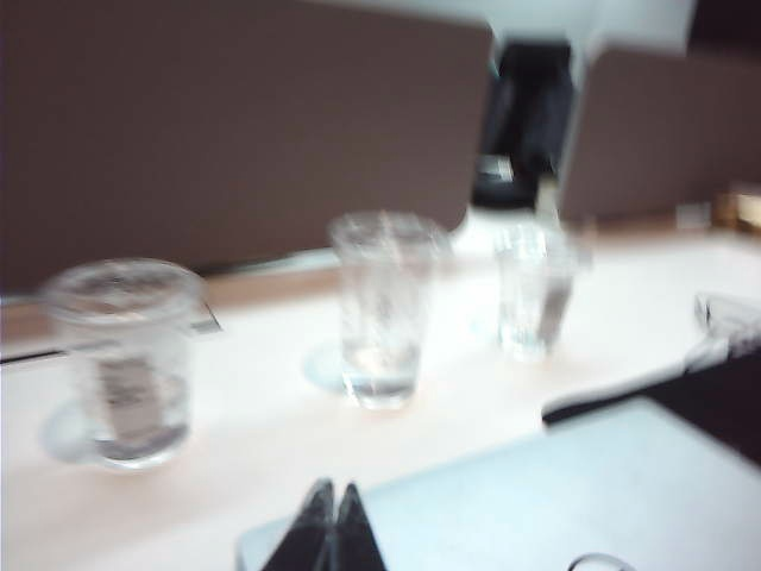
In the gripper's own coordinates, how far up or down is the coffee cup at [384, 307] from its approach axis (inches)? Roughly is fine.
down 6
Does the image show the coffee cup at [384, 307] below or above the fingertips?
above
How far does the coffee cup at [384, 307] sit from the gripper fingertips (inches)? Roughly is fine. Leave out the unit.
13
